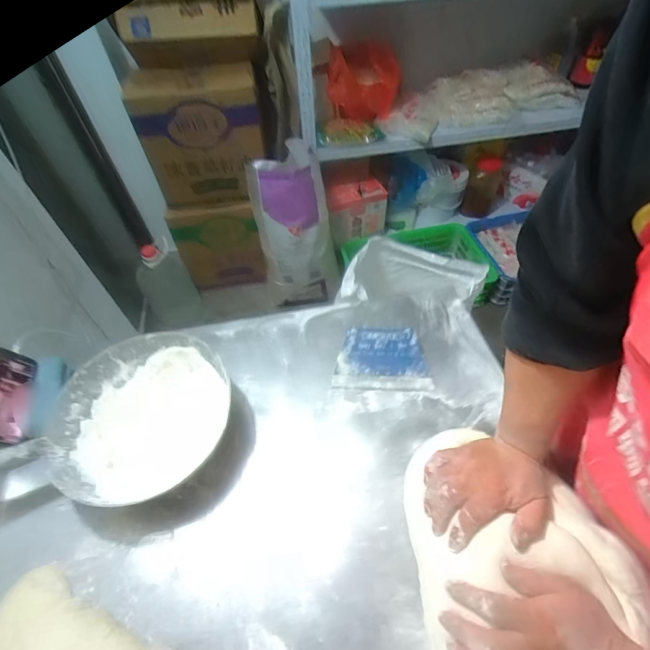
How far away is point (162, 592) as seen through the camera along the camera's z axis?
0.46m

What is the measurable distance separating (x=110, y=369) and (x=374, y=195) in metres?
1.39

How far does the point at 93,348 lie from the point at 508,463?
750 mm

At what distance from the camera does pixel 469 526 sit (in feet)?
1.31

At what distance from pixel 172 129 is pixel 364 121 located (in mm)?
737

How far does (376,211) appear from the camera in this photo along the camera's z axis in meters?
1.71

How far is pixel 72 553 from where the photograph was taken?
48.7 centimetres

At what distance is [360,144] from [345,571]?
1.41 meters

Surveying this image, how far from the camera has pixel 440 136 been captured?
1.49 m

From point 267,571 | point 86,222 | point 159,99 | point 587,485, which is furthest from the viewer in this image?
point 86,222

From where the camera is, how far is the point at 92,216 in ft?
5.25

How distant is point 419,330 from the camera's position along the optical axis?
69.8 cm

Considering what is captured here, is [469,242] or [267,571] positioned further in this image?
[469,242]

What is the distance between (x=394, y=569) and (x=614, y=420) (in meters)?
0.31

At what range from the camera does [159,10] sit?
108.9 cm

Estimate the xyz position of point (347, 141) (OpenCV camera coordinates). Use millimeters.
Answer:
(88, -717, 1453)

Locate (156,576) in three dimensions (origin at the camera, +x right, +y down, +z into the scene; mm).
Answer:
(-211, 315, 466)

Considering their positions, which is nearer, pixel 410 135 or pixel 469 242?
pixel 410 135

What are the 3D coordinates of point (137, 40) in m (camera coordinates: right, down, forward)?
(-0.593, -0.901, 1.178)

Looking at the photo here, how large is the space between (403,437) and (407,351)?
0.15 m

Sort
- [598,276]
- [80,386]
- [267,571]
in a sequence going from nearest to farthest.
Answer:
[598,276], [267,571], [80,386]

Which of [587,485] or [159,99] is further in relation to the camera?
[159,99]

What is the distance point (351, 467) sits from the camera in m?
0.55
